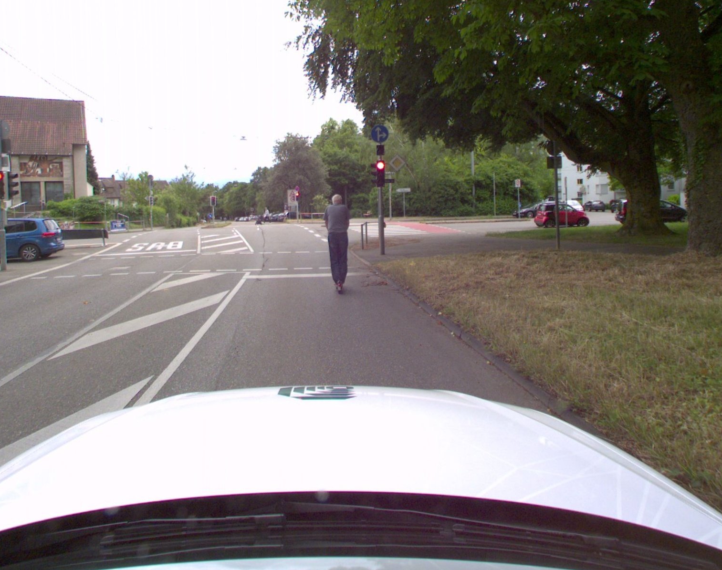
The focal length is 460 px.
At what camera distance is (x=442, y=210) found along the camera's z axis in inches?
1812

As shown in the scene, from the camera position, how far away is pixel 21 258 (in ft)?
51.3

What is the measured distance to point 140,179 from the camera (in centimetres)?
7369

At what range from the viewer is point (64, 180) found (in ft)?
136

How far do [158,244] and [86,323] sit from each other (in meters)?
16.5

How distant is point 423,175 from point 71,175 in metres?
35.9

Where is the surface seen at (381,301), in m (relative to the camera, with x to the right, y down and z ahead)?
(0.33, 0.25, 8.27)

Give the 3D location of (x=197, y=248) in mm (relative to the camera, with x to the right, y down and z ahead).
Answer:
(-6977, -1512, 19081)

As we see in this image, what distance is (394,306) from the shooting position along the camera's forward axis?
7.74 meters

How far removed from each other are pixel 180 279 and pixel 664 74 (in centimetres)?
1035

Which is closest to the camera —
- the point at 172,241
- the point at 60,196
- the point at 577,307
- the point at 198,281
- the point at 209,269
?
the point at 577,307

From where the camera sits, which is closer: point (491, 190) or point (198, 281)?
point (198, 281)

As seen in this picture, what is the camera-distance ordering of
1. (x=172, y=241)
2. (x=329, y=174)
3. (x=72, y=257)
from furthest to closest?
(x=329, y=174), (x=172, y=241), (x=72, y=257)

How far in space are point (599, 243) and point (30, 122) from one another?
5172 cm

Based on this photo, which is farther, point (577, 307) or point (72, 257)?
point (72, 257)

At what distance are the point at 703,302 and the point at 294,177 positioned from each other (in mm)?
49963

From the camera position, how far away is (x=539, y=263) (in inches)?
375

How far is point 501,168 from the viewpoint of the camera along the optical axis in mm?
47150

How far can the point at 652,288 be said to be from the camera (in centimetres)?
642

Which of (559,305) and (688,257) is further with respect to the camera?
(688,257)

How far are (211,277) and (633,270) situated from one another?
8426 millimetres

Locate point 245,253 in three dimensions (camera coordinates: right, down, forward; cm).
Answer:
(-427, -112, 1663)

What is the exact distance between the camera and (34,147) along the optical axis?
4040 cm
